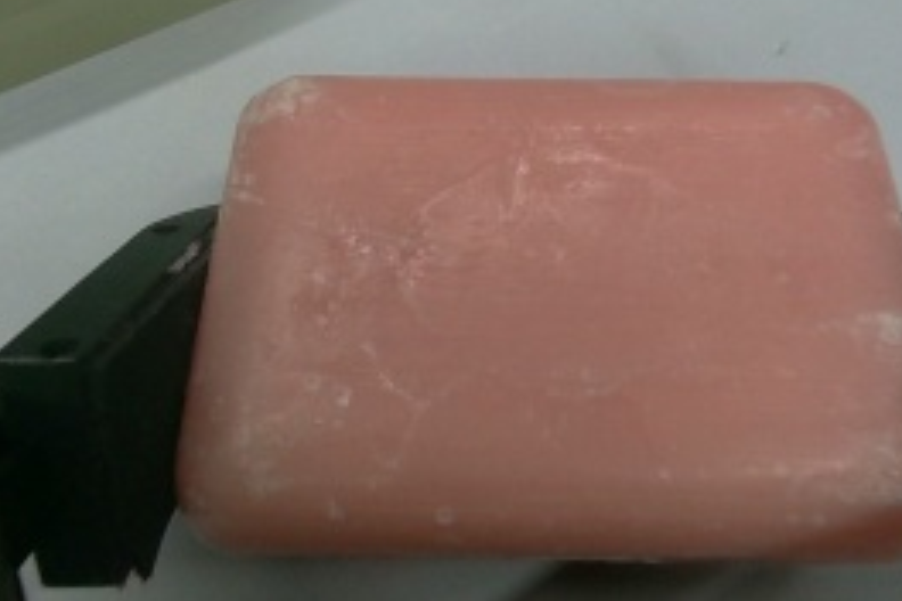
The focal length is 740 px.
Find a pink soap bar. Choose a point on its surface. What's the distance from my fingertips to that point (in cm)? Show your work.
Where the fingertips would meet: pixel (535, 254), depth ≈ 11.4 cm
Pink soap bar: pixel (568, 346), depth ≈ 6.9 cm
Forward = object depth − fingertip depth = 6.9 − 11.4 = -4.5 cm
Right of the fingertips ≈ -0.1 cm
Down from the fingertips ≈ 0.6 cm
Straight-line distance = √(forward² + right² + down²) = √((-4.5)² + (-0.1)² + 0.6²) = 4.5 cm
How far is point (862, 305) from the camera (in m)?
0.07
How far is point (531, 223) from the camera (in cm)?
7.5
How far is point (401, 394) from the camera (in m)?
0.07
